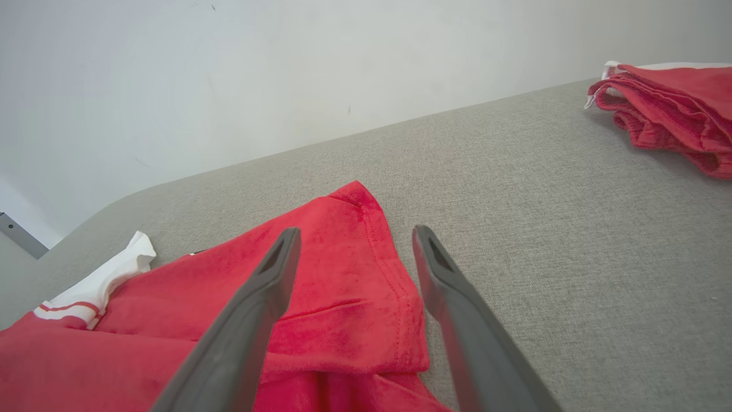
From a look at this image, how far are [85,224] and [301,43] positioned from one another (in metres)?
0.53

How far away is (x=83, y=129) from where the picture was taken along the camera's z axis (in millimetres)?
675

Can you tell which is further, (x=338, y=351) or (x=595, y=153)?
(x=595, y=153)

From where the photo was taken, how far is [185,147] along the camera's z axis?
67.9 centimetres

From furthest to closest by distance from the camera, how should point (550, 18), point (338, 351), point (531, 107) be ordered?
point (550, 18) → point (531, 107) → point (338, 351)

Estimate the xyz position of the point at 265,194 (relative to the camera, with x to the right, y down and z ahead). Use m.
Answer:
(-0.121, -0.039, 0.331)

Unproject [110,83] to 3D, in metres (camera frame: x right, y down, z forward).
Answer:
(-0.581, -0.323, 0.601)

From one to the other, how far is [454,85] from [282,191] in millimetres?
416

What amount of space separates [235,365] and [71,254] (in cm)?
51.6

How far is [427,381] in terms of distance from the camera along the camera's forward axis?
0.469 ft

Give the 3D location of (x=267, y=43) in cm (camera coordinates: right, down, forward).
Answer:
(-19.0, -35.3, 52.7)

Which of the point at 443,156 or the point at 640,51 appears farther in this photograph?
the point at 640,51

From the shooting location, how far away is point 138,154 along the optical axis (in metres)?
0.70

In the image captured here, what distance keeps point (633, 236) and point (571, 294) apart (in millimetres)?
61

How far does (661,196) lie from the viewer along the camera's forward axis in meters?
0.18

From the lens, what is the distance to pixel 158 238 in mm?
324

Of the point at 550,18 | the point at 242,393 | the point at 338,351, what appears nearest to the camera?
the point at 242,393

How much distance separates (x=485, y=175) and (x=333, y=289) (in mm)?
169

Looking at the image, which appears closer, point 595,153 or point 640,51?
point 595,153

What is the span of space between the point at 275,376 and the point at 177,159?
0.76 m

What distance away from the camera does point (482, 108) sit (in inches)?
14.80

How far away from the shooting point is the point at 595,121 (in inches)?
10.45

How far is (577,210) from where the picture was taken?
0.19m
